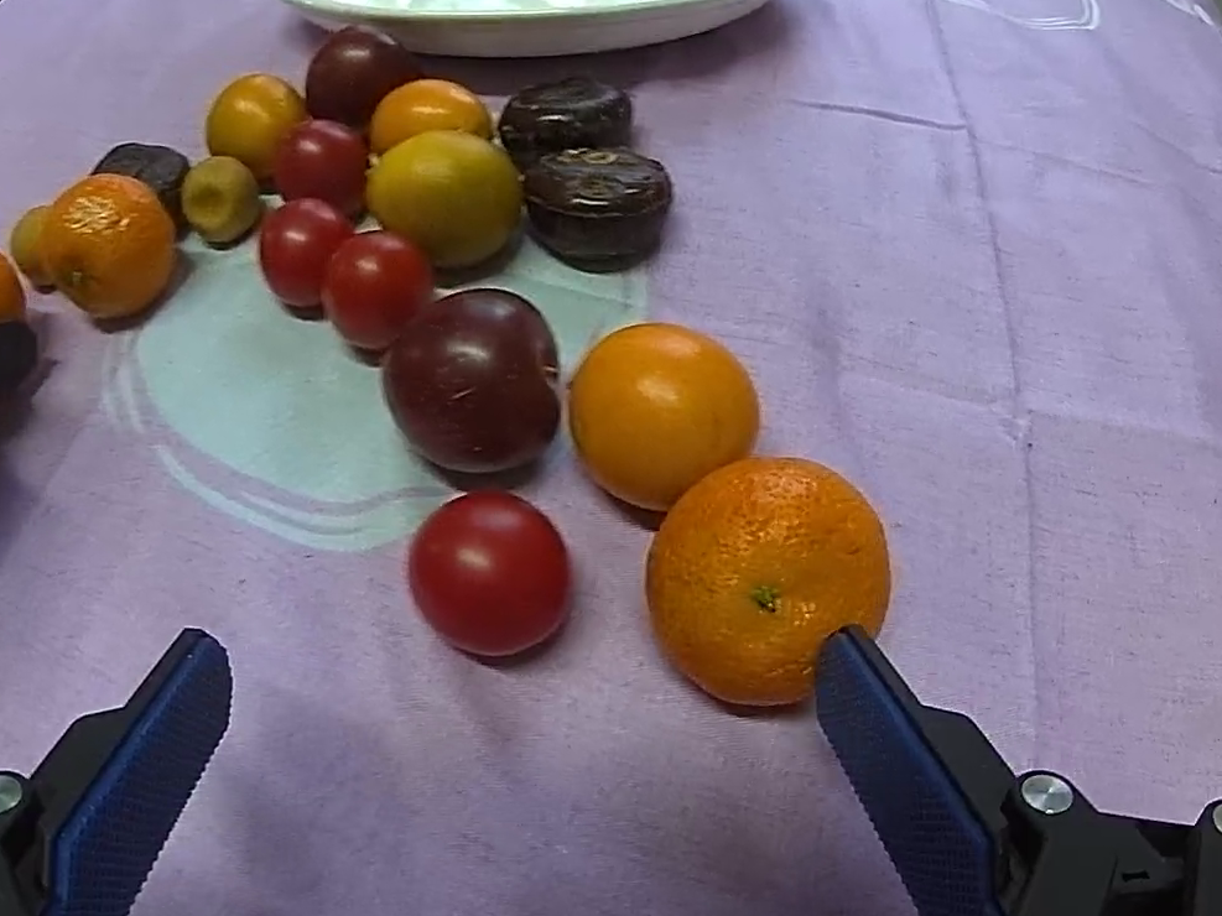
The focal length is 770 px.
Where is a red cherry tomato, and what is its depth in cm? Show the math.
Position in the image: (490, 561)
Edge pixels: (447, 503), (533, 646)
Size in pixels = √((533 - 447)² + (646 - 503)²) = 167 px
Real size ≈ 3.0 cm
Distance = focal length · real size / size in pixels = 770 · 3.0 / 167 = 13.8 cm
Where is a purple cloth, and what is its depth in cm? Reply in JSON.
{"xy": [1027, 259], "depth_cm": 19.7}
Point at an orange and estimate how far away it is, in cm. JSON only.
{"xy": [765, 561], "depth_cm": 11.8}
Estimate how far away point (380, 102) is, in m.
0.233
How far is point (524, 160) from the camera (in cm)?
22.4
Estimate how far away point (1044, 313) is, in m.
0.183
